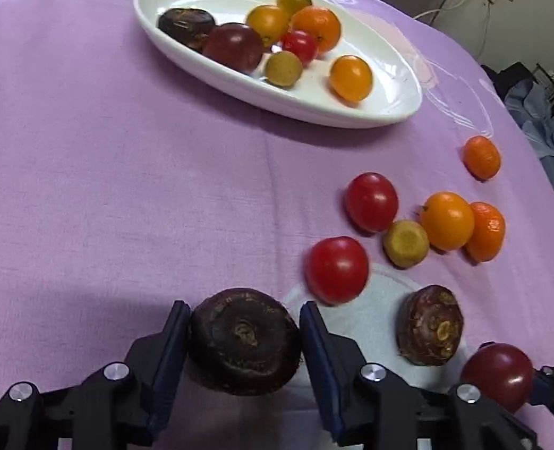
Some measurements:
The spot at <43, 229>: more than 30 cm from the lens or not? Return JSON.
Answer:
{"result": false}
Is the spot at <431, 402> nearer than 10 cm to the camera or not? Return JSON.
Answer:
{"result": true}
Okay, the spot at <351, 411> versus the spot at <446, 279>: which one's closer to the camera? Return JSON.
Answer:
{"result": "spot at <351, 411>"}
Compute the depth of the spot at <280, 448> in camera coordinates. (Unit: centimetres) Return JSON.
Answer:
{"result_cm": 11.0}
